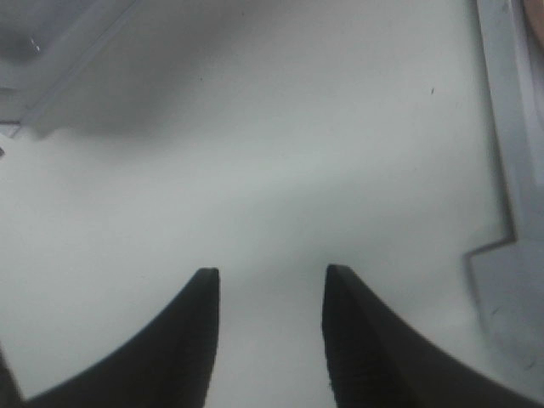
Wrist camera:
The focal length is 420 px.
The camera's distance to the surface at (78, 382) comes out to 66 mm.
The range from the camera to the surface at (371, 45) is 276 mm.
Comparing how far the surface at (20, 339) and the surface at (378, 374) are from the camera, the nearer is the surface at (378, 374).
The distance separating the surface at (361, 53) and the surface at (371, 45) is roughly 9 mm.
